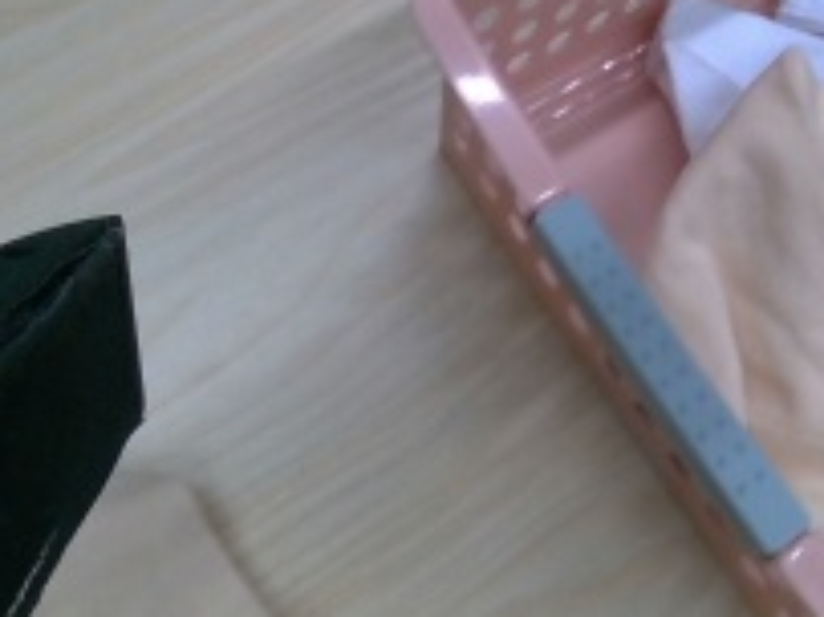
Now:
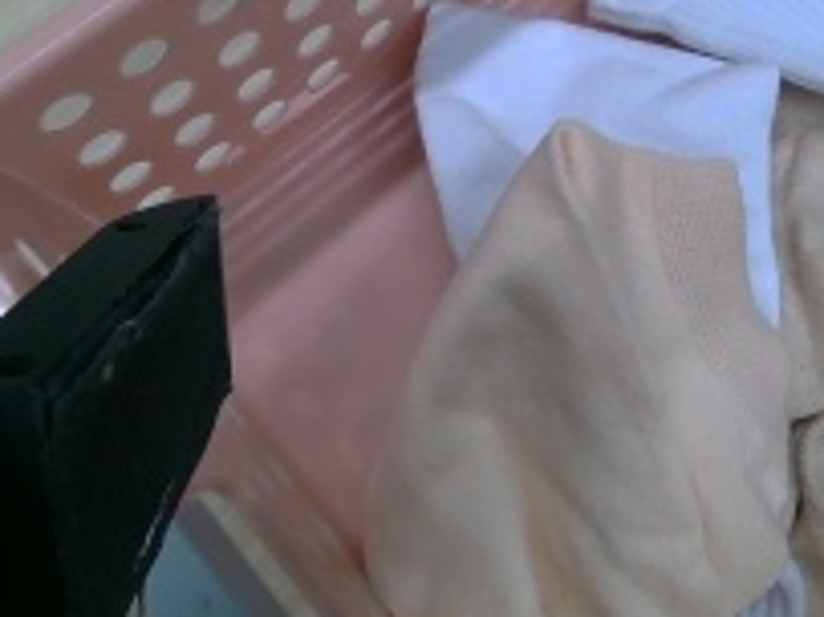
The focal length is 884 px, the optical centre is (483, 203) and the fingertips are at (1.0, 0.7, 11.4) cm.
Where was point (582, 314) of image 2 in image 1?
[799, 169]
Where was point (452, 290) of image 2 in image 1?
[695, 161]
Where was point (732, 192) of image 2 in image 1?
out of view
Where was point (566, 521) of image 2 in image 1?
[765, 321]
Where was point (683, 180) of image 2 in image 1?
out of view
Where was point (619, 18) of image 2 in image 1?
[800, 22]
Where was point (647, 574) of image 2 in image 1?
out of view
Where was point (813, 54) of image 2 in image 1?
out of view
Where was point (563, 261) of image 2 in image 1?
[789, 135]
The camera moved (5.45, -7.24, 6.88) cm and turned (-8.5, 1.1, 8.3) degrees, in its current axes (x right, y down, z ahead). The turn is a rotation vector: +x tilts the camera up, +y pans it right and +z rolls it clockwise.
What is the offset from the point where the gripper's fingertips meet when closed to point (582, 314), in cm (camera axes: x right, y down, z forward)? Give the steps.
Same point in image 1: (799, 169)
Lens distortion: small
Without the rotation = (799, 169) rotated by (8.5, -1.1, -8.3) degrees = (768, -8)
Parallax in y = -8 - 314 = -322 px
Pixels from centre = -8 - 203 = -211 px
Depth = (focal length * move down - pixels from centre * move ahead) / parallax = (884 * (-7.24) - (-211) * 6.88) / (-322) = (-6400.16 - (-1451.68)) / (-322) = -4948.48 / (-322) = 15.4 cm
Right of the camera = (x - centre x) * depth / focal length = (582 - 483) * 15.4 / 884 = 1.7 cm
Down from the camera = (y - centre y) * depth / focal length = (314 - 203) * 15.4 / 884 = 1.9 cm
Offset = (right, down, depth) - fingertips = (1.7, 1.9, 15.4) - (1.0, 0.7, 11.4) = (0.7, 1.2, 4.0) cm
Would closing now pinch that exact spot? no
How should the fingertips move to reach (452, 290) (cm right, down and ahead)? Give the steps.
Same point in image 1: (695, 161)
Lens distortion: small
Without the rotation = (695, 161) rotated by (8.5, -1.1, -8.3) degrees = (663, -1)
Parallax in y = -1 - 290 = -291 px
Pixels from centre = -1 - 203 = -204 px
Depth = (focal length * move down - pixels from centre * move ahead) / parallax = (884 * (-7.24) - (-204) * 6.88) / (-291) = (-6400.16 - (-1403.52)) / (-291) = -4996.64 / (-291) = 17.2 cm
Right of the camera = (x - centre x) * depth / focal length = (452 - 483) * 17.2 / 884 = -0.6 cm
Down from the camera = (y - centre y) * depth / focal length = (290 - 203) * 17.2 / 884 = 1.7 cm
Offset = (right, down, depth) - fingertips = (-0.6, 1.7, 17.2) - (1.0, 0.7, 11.4) = (-1.6, 1.0, 5.8) cm
Would closing now pinch that exact spot? no
